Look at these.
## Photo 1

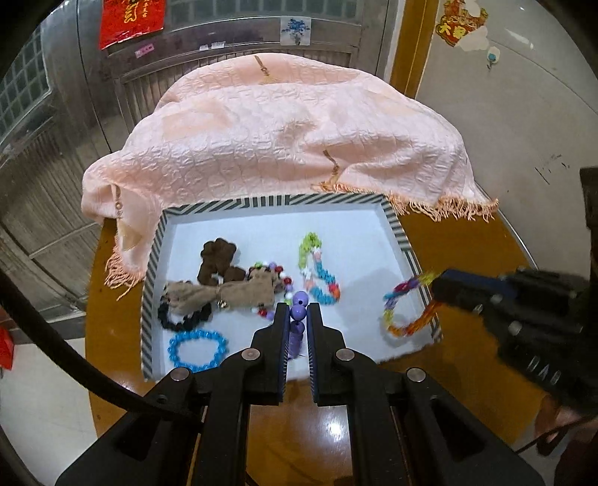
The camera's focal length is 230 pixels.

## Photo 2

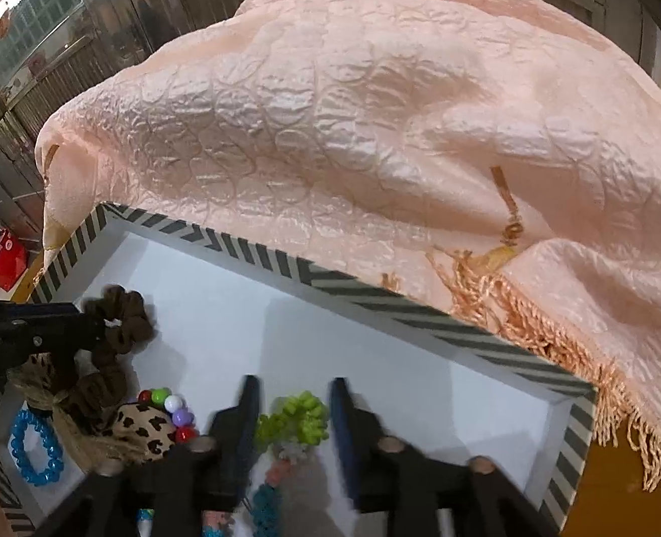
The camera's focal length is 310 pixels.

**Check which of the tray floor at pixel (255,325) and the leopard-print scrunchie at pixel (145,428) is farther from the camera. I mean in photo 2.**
The tray floor

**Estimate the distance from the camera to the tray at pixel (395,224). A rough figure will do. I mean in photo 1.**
Approx. 30 cm

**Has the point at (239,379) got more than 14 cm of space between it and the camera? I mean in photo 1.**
Nope

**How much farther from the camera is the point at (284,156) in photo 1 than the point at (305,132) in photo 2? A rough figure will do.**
17 cm

